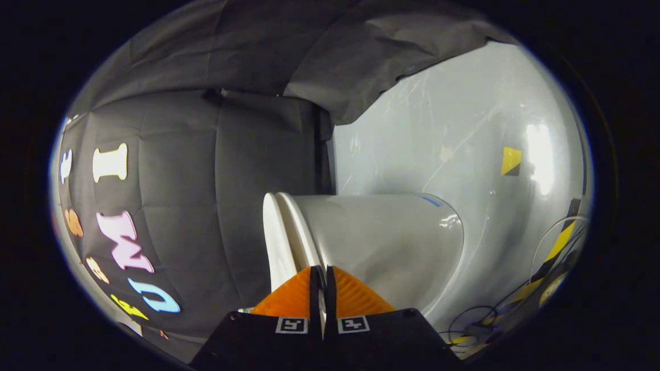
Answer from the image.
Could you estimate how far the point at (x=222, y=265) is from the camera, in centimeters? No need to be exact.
63 centimeters.
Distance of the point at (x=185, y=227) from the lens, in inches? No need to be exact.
21 inches.
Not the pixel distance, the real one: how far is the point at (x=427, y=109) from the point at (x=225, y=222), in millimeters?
761 millimeters.
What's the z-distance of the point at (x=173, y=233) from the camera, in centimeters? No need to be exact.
51 centimeters.
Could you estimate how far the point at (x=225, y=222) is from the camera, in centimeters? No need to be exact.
62 centimeters.
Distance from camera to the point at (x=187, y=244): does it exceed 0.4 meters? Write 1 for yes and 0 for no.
1
